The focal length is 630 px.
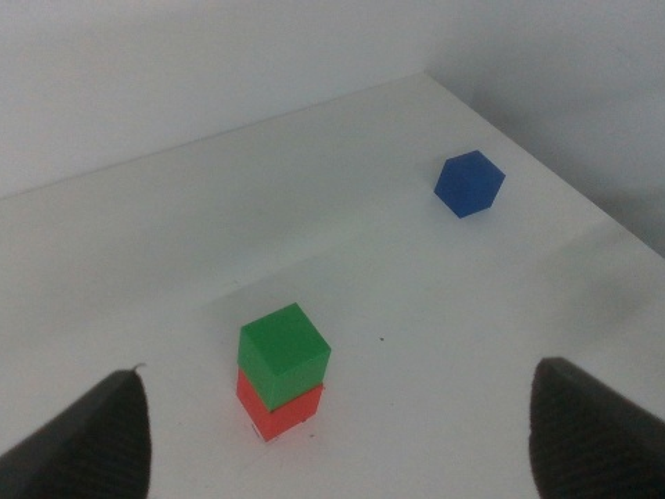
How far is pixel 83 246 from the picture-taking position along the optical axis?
2.026 feet

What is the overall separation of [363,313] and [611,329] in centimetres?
24.5

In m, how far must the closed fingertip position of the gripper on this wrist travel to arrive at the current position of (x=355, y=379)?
0.44

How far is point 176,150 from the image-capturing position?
72.0 cm

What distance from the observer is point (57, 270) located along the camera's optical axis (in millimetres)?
594

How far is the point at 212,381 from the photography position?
1.760 ft

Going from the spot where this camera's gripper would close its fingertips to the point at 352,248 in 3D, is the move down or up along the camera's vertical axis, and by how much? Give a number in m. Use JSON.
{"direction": "up", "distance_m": 0.030}

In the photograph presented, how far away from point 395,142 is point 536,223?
19.5 cm

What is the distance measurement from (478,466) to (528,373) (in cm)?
10.7

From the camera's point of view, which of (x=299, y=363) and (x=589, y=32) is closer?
(x=299, y=363)

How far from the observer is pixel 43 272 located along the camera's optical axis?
0.59m

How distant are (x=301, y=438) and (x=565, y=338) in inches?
10.85

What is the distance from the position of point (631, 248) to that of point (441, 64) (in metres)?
0.39

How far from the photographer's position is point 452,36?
89.4cm

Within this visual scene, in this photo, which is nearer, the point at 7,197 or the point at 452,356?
the point at 452,356

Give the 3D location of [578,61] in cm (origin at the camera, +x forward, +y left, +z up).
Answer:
(90.6, -35.1, 26.9)

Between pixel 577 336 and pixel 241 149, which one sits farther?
pixel 241 149

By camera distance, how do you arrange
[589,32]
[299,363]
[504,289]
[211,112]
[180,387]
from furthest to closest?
[589,32] > [211,112] > [504,289] > [180,387] > [299,363]

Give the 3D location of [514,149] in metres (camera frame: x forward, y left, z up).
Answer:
(0.789, -0.228, 0.126)

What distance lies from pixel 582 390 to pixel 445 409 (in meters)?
0.46

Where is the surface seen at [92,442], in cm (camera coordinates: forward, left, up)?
(9.2, 3.5, -2.8)

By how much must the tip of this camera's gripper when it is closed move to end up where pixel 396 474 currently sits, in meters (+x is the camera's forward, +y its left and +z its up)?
(0.383, -0.049, -0.151)

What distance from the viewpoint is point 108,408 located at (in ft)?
0.32

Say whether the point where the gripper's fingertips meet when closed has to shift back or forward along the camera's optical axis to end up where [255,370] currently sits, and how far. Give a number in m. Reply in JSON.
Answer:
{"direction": "forward", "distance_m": 0.347}

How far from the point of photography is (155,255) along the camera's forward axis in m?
0.62

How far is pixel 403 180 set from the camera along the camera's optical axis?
72.7cm

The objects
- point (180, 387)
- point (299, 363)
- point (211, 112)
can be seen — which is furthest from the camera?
point (211, 112)
